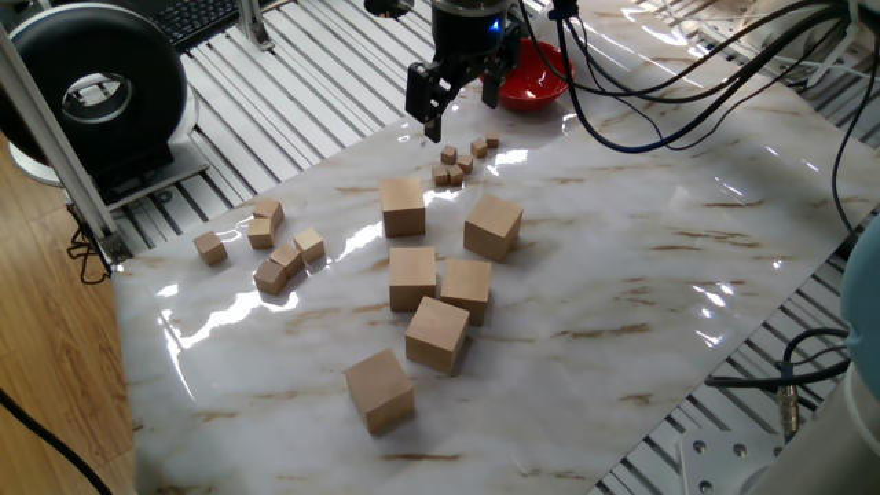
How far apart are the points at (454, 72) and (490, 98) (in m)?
0.101
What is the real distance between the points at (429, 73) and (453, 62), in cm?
3.3
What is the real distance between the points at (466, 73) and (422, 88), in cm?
5.3
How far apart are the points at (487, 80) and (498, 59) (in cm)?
2.6
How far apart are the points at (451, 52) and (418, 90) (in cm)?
4.9
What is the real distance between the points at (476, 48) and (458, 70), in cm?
4.1
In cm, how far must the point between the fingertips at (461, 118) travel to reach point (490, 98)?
4.4
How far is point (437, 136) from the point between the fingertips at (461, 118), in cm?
4.8
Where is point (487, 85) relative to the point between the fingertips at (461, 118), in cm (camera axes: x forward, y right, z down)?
0.0, 3.0, -3.8
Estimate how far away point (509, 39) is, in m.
0.693
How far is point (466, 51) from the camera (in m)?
0.627
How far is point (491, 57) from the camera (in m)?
0.672
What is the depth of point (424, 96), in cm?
65.0
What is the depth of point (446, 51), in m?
0.636
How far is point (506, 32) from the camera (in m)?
0.688
